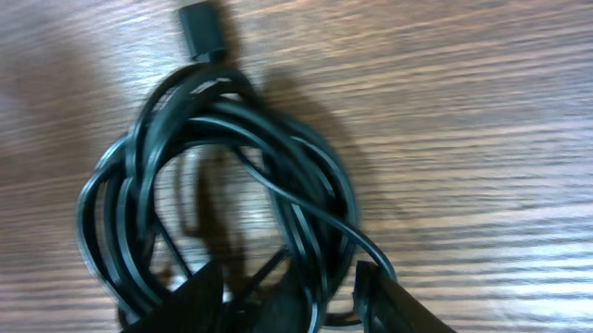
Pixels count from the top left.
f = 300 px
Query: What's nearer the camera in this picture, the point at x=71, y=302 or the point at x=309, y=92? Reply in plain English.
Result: The nearer one is the point at x=309, y=92.
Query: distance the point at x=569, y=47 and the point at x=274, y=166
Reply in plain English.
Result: Just about 91 mm.
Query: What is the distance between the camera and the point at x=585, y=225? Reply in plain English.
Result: 89 mm or so.
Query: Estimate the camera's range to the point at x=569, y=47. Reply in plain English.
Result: The depth is 84 mm.
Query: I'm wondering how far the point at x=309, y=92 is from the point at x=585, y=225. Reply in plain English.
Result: It's about 94 mm.
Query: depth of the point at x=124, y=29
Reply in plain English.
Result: That's 123 mm.
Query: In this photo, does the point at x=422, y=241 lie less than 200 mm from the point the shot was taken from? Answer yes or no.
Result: yes
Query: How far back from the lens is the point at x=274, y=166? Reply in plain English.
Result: I'd estimate 99 mm.
